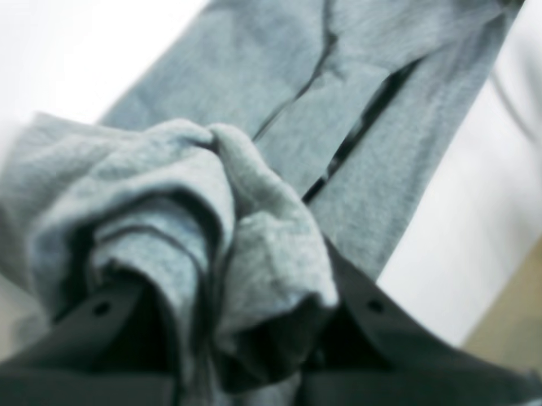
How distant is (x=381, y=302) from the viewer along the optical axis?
0.221ft

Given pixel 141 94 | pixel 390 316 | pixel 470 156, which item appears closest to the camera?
pixel 390 316

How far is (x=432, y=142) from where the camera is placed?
0.779 feet

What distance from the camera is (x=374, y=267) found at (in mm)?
219

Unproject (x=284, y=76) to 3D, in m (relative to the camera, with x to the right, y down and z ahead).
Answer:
(0.008, -0.083, 0.203)

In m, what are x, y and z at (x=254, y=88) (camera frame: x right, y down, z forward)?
(-0.011, -0.074, 0.197)

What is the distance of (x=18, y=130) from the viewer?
164 mm

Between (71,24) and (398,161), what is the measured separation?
0.750ft

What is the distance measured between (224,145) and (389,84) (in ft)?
0.569

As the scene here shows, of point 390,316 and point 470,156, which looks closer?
point 390,316

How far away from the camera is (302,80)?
208 mm

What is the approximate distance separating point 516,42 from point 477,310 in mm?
228

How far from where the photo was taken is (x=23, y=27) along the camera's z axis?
0.164 meters

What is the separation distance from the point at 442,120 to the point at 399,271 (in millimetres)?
117

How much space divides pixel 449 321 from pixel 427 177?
0.365ft

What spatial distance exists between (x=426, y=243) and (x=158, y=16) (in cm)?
24.4

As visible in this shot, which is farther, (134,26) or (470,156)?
(470,156)

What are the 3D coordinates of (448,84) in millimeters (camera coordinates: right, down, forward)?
(133, -89, 245)

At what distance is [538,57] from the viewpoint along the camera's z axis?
0.285 m

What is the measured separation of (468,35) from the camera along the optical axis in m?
0.250

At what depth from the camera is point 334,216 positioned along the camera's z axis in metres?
0.209

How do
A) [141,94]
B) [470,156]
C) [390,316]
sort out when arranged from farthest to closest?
1. [470,156]
2. [141,94]
3. [390,316]
